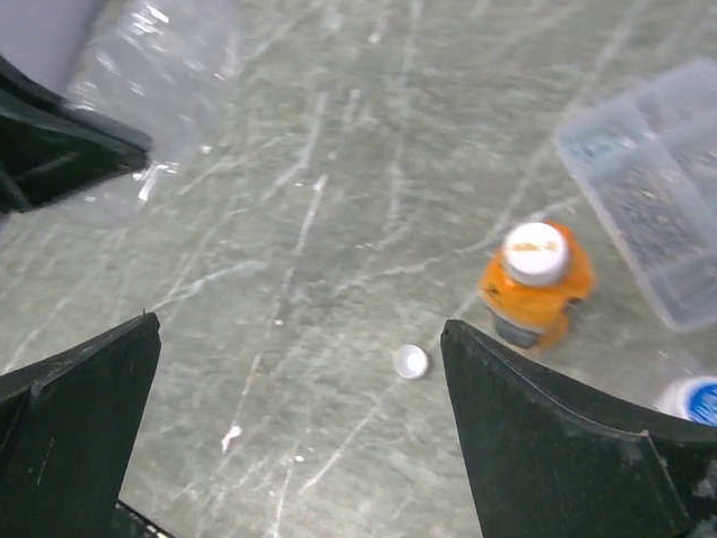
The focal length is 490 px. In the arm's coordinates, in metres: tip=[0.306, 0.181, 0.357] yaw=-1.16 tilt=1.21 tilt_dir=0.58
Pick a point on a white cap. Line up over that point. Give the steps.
White cap: at (537, 246)
Spot straight below the gripper: (459, 389)
Error right in the image ≈ 0.074 m
Error up in the image ≈ 0.059 m
Image right, in the arm's axes = (cos(yaw), sin(yaw)) = (cos(-1.16), sin(-1.16)) = (0.399, -0.917)
Image up, in the arm's axes = (-sin(yaw), cos(yaw)) = (0.917, 0.399)
Move = error right × image right + error up × image up = 0.074 × (0.399, -0.917) + 0.059 × (0.917, 0.399) = (0.084, -0.044) m
Goal = tip + move = (0.306, 0.181) + (0.084, -0.044) = (0.390, 0.137) m
Length of the move = √(0.084² + (-0.044)²) = 0.095 m
Already lined up (within 0.02 m)? 0.095 ≥ 0.02, so no
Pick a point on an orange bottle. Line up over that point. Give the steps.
Orange bottle: at (537, 280)
Spot straight below the gripper: (459, 389)
Error right in the image ≈ 0.072 m
Error up in the image ≈ 0.043 m
Image right, in the arm's axes = (cos(yaw), sin(yaw)) = (cos(-1.16), sin(-1.16)) = (0.399, -0.917)
Image up, in the arm's axes = (-sin(yaw), cos(yaw)) = (0.917, 0.399)
Move = error right × image right + error up × image up = 0.072 × (0.399, -0.917) + 0.043 × (0.917, 0.399) = (0.068, -0.049) m
Goal = tip + move = (0.306, 0.181) + (0.068, -0.049) = (0.374, 0.132) m
Length of the move = √(0.068² + (-0.049)²) = 0.084 m
Already lined up (within 0.02 m)? 0.084 ≥ 0.02, so no
